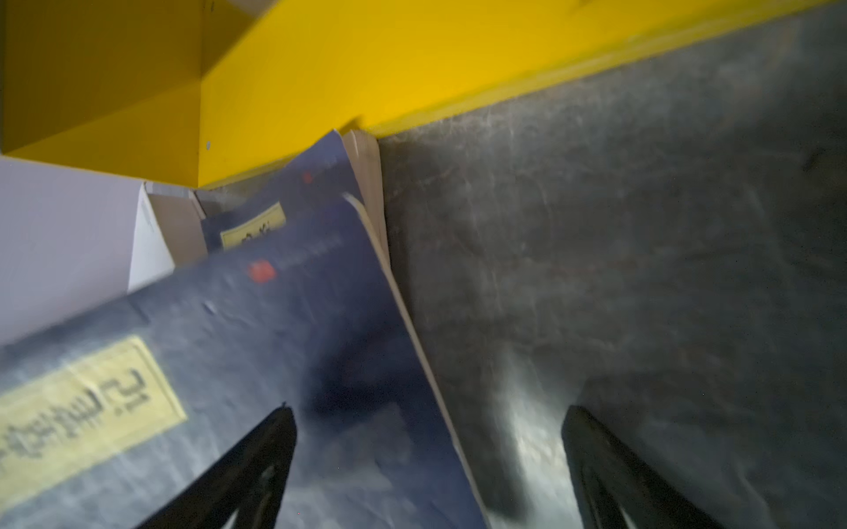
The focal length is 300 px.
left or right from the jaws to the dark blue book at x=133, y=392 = left
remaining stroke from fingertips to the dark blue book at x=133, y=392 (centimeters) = 0.9
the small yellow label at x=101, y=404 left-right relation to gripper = left
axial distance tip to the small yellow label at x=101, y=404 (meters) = 0.007
